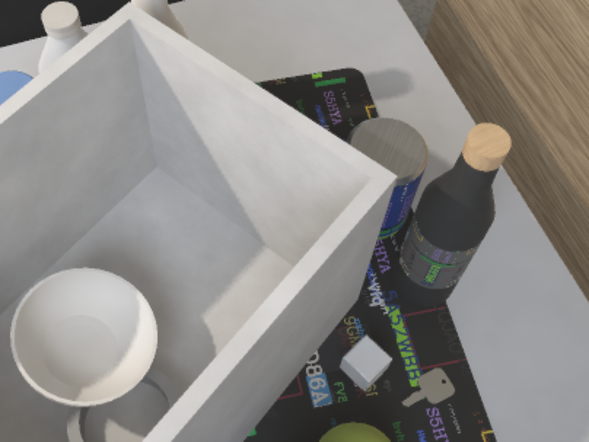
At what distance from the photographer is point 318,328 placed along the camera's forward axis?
0.640 metres

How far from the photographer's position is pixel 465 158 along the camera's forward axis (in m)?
0.551

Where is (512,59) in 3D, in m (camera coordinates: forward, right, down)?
(0.982, 0.278, -0.207)

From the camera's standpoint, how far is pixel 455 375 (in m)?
0.699

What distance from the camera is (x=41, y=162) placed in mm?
610

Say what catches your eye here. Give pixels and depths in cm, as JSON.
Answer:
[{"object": "bowl", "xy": [83, 337], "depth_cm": 65.7}, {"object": "block", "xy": [365, 362], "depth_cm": 66.8}]

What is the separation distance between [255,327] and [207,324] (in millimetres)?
237

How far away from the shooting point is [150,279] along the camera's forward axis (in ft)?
2.372

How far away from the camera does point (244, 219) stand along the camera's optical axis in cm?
73.4

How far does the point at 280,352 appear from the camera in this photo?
56.0 cm

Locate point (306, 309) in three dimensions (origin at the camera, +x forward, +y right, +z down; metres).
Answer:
(0.548, 0.009, 0.064)

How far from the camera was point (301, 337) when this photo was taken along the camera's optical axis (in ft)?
1.953
